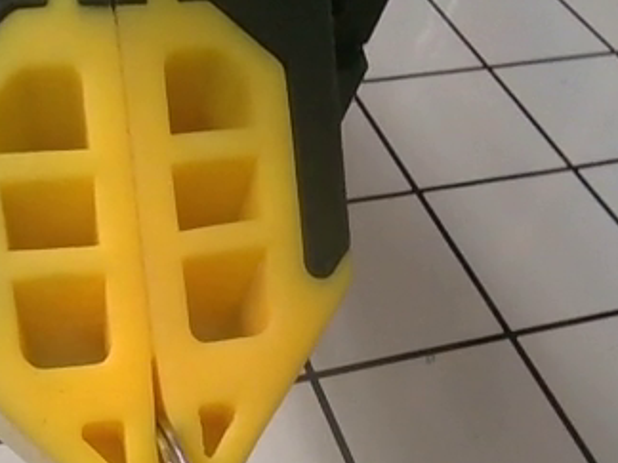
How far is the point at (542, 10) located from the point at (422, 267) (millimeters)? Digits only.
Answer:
290
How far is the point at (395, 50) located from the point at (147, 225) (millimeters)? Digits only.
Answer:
460
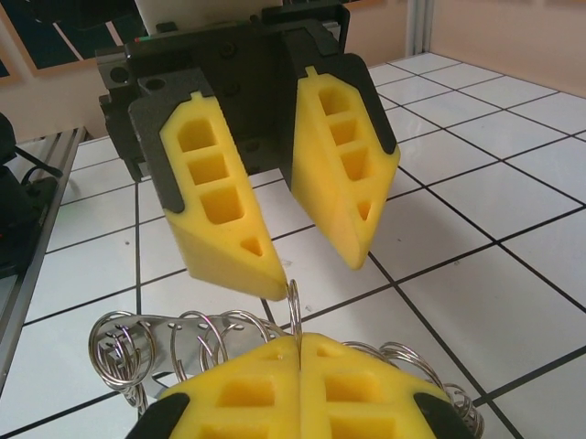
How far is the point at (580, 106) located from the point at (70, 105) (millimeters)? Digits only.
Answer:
814
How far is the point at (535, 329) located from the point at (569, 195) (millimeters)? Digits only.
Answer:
171
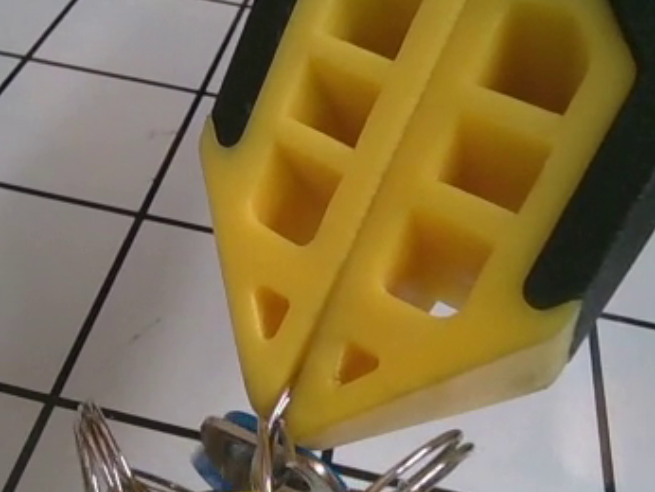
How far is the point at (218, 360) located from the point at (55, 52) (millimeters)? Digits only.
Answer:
227
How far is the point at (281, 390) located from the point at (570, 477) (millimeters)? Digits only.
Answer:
213
